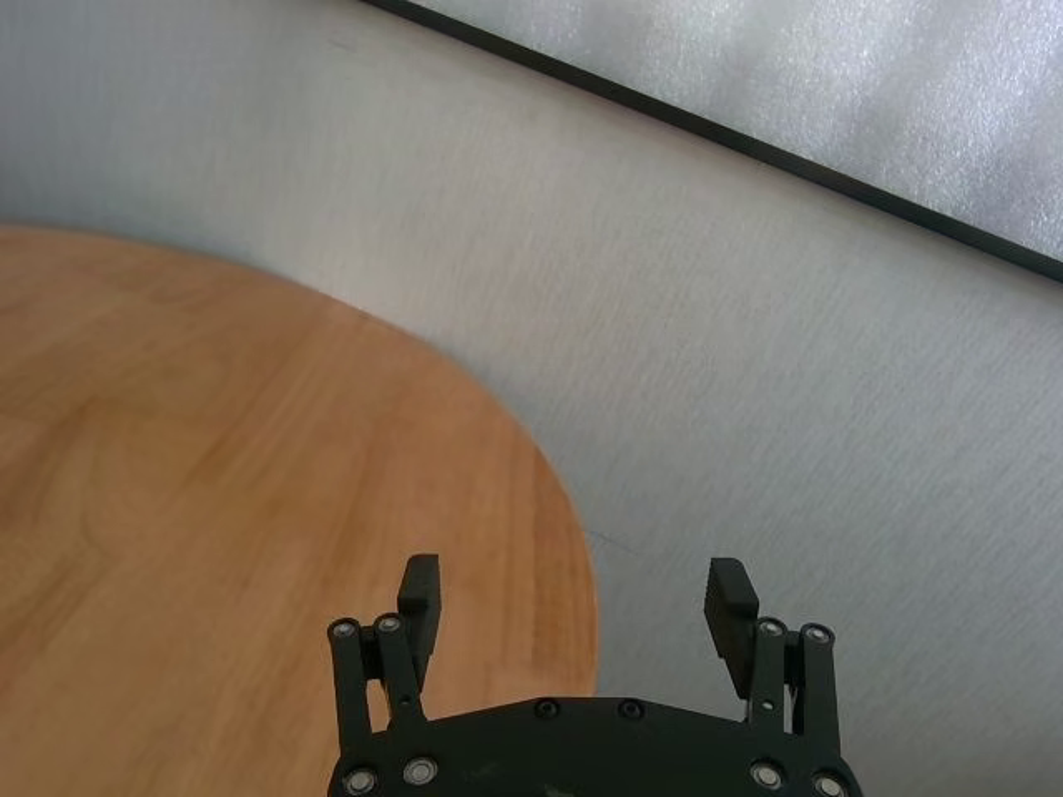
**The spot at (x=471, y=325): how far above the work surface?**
The spot at (x=471, y=325) is 0.03 m above the work surface.

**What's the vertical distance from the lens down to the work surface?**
The lens's height over the work surface is 0.25 m.

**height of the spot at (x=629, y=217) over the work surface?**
Relative to the work surface, the height of the spot at (x=629, y=217) is 0.16 m.

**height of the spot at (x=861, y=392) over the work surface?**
Measured up from the work surface, the spot at (x=861, y=392) is at 0.11 m.

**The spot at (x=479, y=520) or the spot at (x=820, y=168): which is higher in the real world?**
Of the spot at (x=479, y=520) and the spot at (x=820, y=168), the spot at (x=820, y=168) is higher.

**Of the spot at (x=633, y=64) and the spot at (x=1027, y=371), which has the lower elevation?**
The one that's lower is the spot at (x=1027, y=371).

